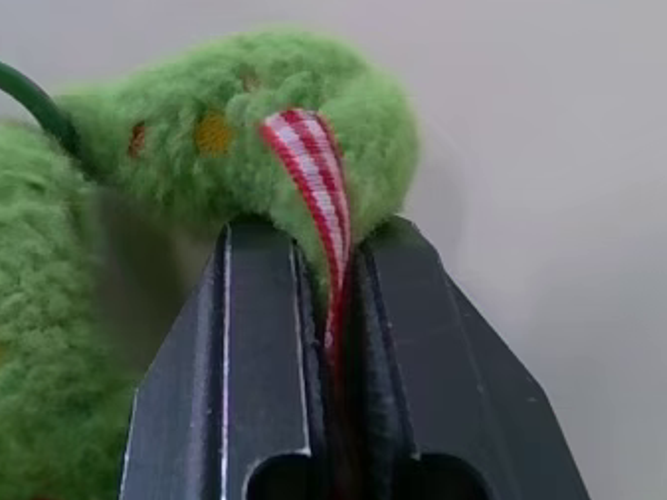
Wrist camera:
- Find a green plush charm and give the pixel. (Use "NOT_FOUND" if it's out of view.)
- 32,366
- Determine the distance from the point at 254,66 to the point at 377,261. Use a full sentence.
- The straight-line distance between the point at 254,66 and the point at 377,261 is 2.9 cm.
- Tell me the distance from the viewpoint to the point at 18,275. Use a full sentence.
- Seen from the camera, the point at 18,275 lies at a depth of 7.9 cm.
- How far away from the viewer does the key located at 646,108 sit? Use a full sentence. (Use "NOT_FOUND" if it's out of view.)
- NOT_FOUND
